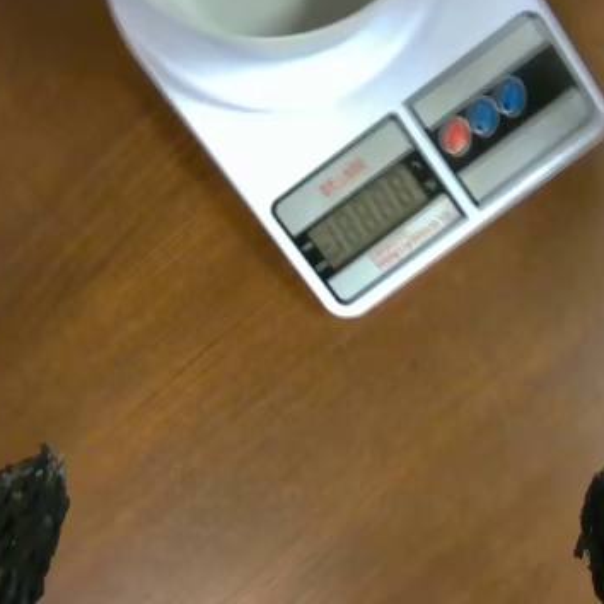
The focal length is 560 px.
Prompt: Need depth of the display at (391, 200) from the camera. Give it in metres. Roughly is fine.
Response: Around 0.24 m

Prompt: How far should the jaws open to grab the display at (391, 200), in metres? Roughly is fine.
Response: Around 0.02 m

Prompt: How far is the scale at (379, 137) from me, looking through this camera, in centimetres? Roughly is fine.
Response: Around 24 cm

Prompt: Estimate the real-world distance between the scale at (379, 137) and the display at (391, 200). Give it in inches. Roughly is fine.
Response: Around 1 in

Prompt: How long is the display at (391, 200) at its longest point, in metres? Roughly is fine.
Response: Around 0.05 m

